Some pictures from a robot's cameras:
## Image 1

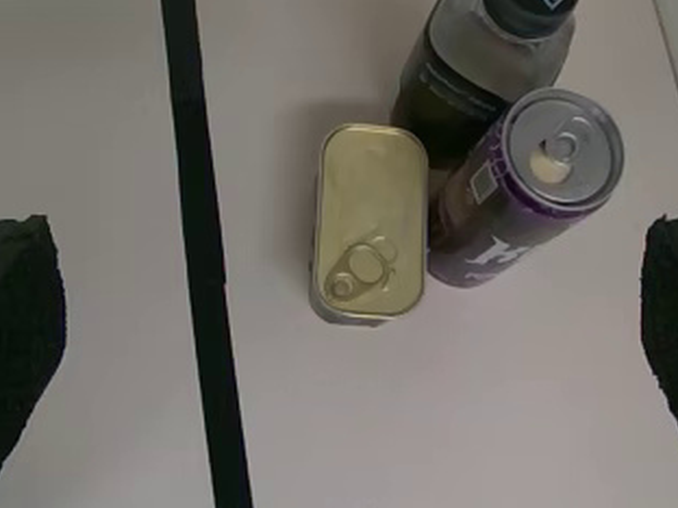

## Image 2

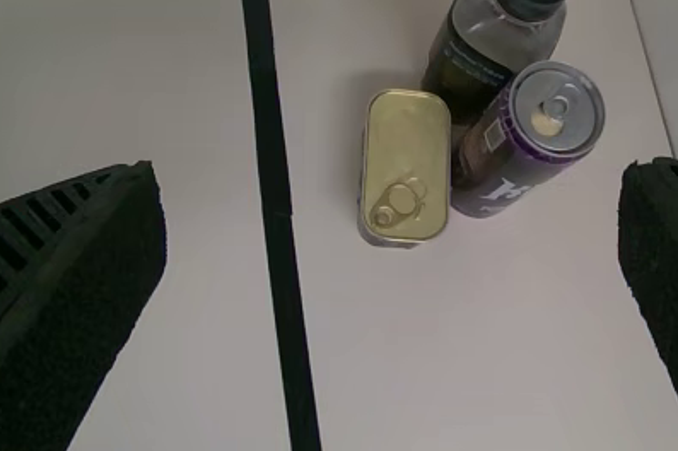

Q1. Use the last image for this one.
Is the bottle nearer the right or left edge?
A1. Right.

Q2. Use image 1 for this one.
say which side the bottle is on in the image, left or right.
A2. Right.

